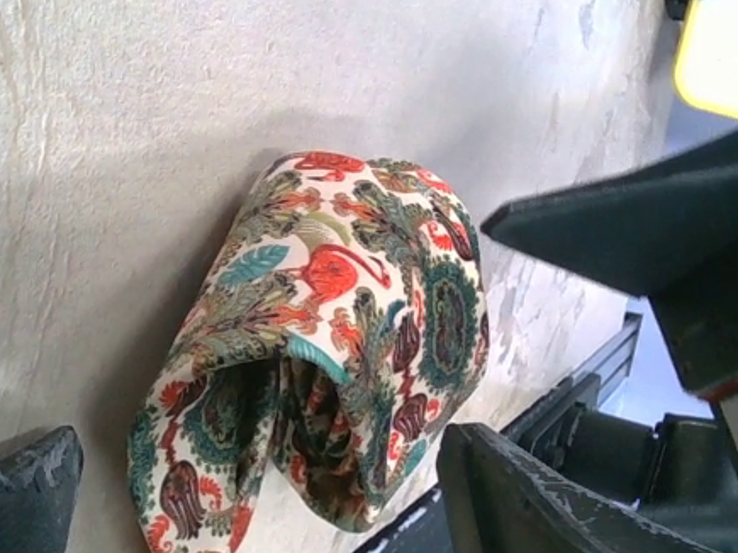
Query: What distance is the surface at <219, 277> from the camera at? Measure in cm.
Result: Around 15.1 cm
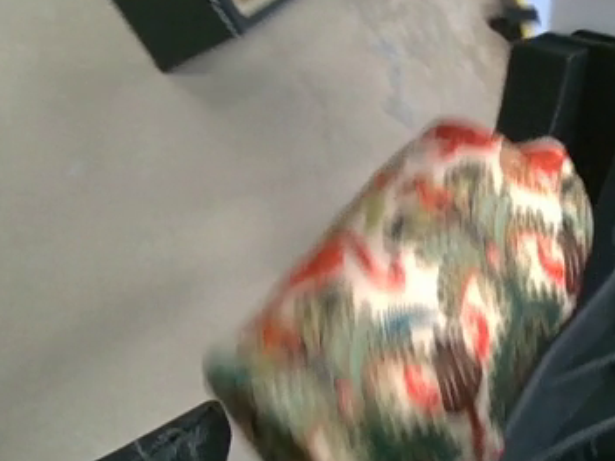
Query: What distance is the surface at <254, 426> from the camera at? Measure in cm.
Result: Around 13.1 cm
